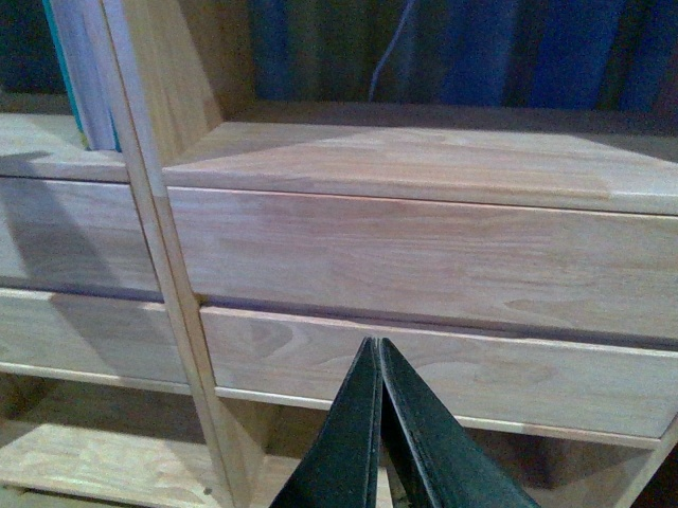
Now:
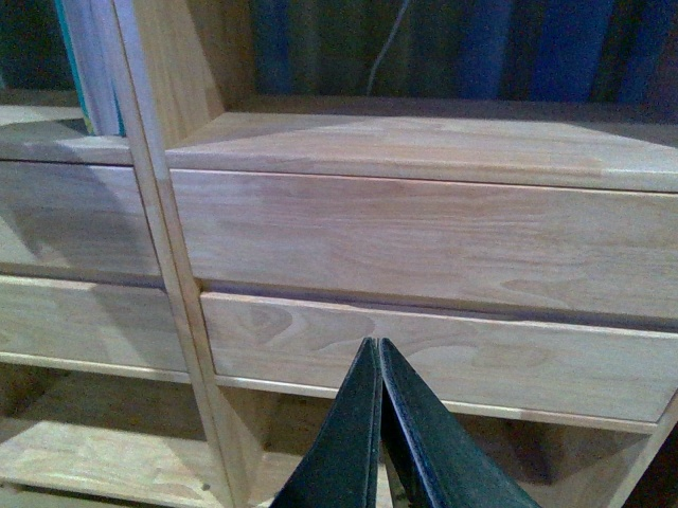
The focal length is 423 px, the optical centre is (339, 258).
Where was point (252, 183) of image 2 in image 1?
[251, 202]
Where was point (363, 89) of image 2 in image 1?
[365, 94]
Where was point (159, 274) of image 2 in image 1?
[158, 289]
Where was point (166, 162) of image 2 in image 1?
[163, 180]
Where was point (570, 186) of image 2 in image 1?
[577, 208]
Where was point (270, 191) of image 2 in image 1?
[270, 209]
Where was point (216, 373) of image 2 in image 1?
[216, 384]
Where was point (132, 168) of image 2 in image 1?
[129, 186]
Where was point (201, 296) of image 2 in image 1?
[201, 311]
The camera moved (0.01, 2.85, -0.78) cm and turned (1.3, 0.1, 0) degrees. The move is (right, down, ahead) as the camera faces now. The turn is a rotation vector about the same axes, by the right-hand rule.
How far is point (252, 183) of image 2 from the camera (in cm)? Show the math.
Match in image 1: (251, 202)
Lens distortion: small
Corrected for the turn = (251, 202) rotated by (-1.3, -0.1, 0) degrees = (250, 212)
Parallax in y = 212 - 183 = 29 px
Pixels from centre = 212 - 258 = -46 px
Depth = (focal length * move down - pixels from centre * move ahead) / parallax = (423 * 2.85 - (-46) * (-0.78)) / 29 = (1205.55 - 35.88) / 29 = 1169.67 / 29 = 40.3 cm
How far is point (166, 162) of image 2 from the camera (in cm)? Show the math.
Match in image 1: (163, 180)
Lens distortion: small
Corrected for the turn = (163, 180) rotated by (-1.3, -0.1, 0) degrees = (163, 190)
Parallax in y = 190 - 162 = 28 px
Pixels from centre = 190 - 258 = -68 px
Depth = (focal length * move down - pixels from centre * move ahead) / parallax = (423 * 2.85 - (-68) * (-0.78)) / 28 = (1205.55 - 53.04) / 28 = 1152.51 / 28 = 41.2 cm
